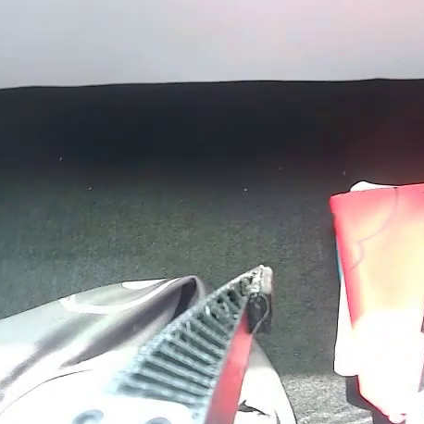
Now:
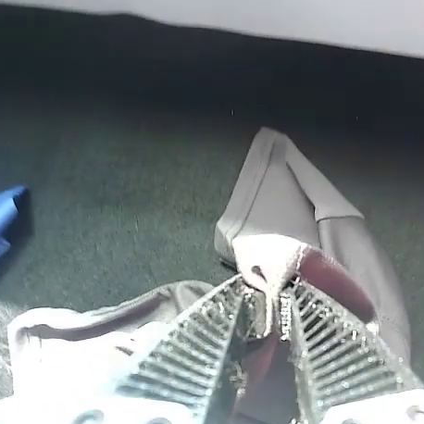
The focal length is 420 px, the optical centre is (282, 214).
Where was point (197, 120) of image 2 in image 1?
[32, 172]
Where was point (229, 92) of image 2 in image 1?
[59, 141]
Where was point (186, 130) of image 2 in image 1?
[23, 182]
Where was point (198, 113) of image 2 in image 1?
[33, 165]
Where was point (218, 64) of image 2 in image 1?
[47, 119]
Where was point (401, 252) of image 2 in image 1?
[224, 246]
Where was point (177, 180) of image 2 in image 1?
[19, 228]
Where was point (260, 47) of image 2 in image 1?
[83, 98]
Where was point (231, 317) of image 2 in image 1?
on the gripper
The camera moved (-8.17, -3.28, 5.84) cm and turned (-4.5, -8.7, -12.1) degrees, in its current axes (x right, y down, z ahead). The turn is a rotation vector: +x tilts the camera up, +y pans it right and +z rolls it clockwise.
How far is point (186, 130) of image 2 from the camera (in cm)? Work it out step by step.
Match in image 1: (23, 182)
Lens distortion: small
Corrected for the turn = (23, 182) rotated by (4.5, 8.7, 12.1) degrees = (116, 108)
Parallax in x = 116 - 186 = -70 px
Pixels from centre = 116 - 282 = -166 px
Depth = (focal length · move right - pixels from centre · move ahead) / parallax = (420 · (-8.17) - (-166) · 5.84) / (-70) = (-3431.4 - (-969.44)) / (-70) = -2461.96 / (-70) = 35.2 cm
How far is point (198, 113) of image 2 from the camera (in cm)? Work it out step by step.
Match in image 1: (33, 165)
Lens distortion: small
Corrected for the turn = (33, 165) rotated by (4.5, 8.7, 12.1) degrees = (127, 94)
Parallax in x = 127 - 198 = -71 px
Pixels from centre = 127 - 282 = -155 px
Depth = (focal length · move right - pixels from centre · move ahead) / parallax = (420 · (-8.17) - (-155) · 5.84) / (-71) = (-3431.4 - (-905.2)) / (-71) = -2526.2 / (-71) = 35.6 cm
